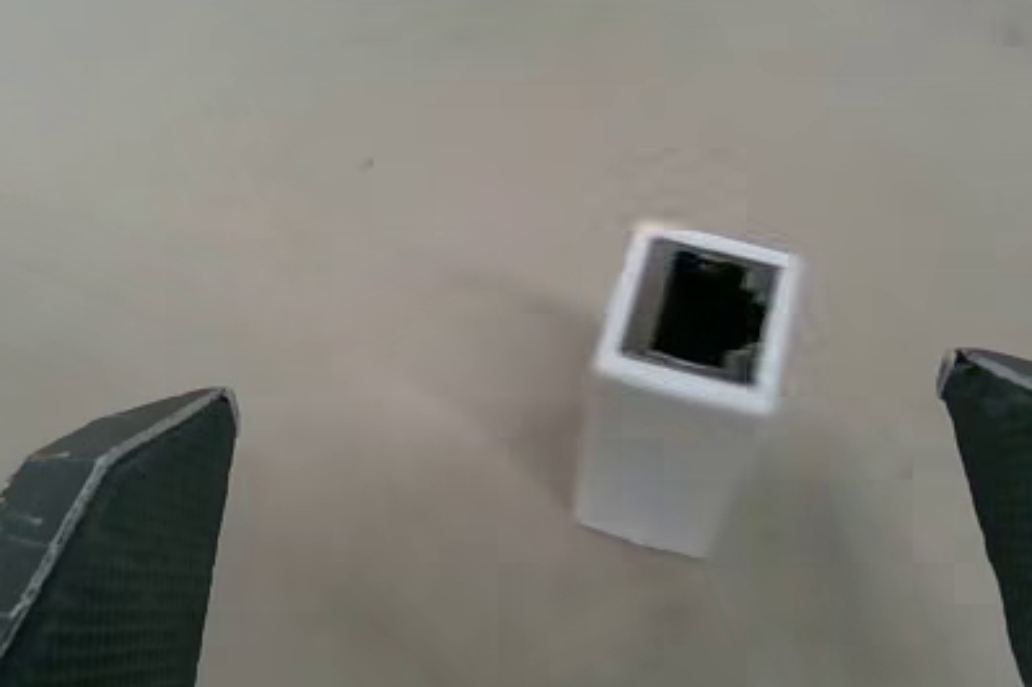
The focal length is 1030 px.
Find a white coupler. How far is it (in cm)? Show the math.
Location: (698, 384)
Edges: (592, 370), (771, 412)
Size in pixels = √((771 − 592)² + (412 − 370)²) = 184 px
Actual size ≈ 1.7 cm
Distance from the camera = focal length × actual size / size in pixels = 1030 × 1.7 / 184 = 9.5 cm
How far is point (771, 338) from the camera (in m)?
0.098
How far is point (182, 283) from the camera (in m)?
0.143
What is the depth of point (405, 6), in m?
0.178
